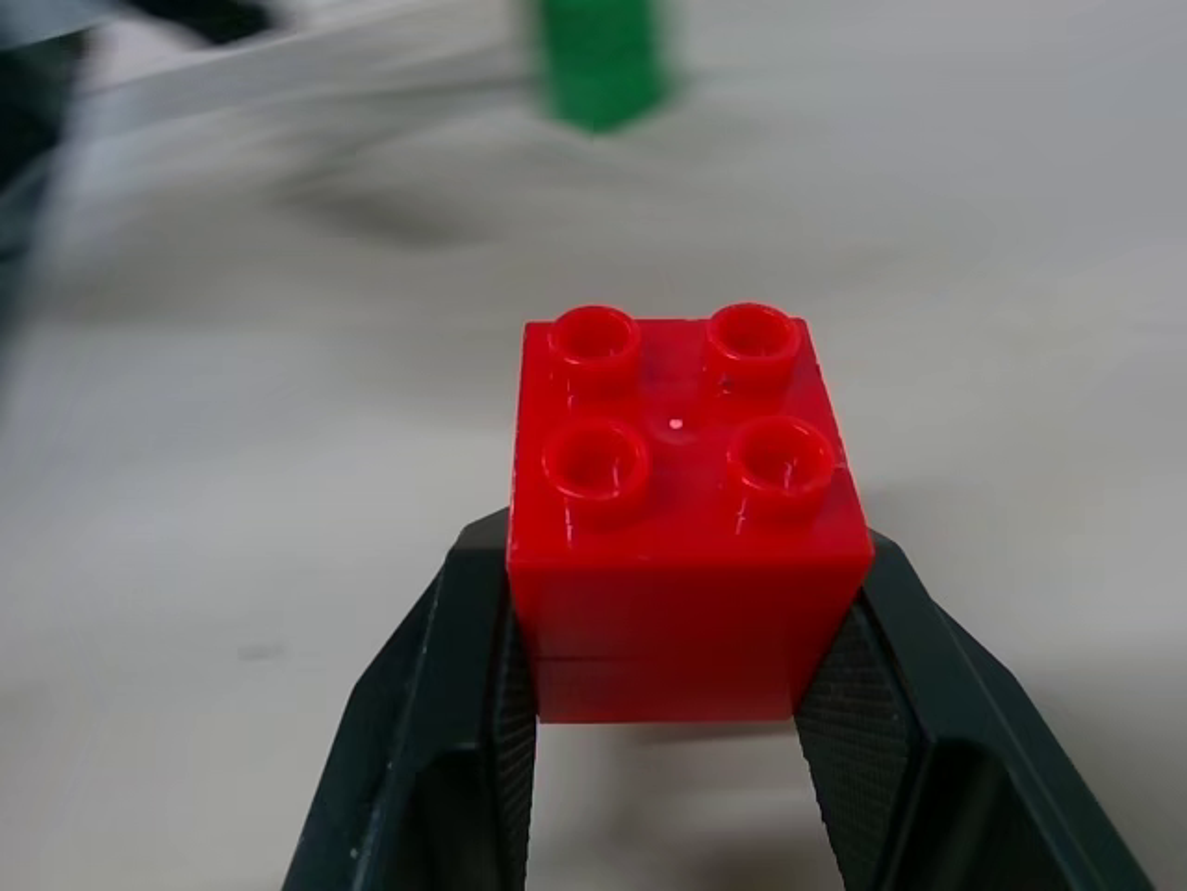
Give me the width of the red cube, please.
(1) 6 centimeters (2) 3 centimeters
(2)
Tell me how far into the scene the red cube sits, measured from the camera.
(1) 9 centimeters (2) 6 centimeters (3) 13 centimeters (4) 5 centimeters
(2)
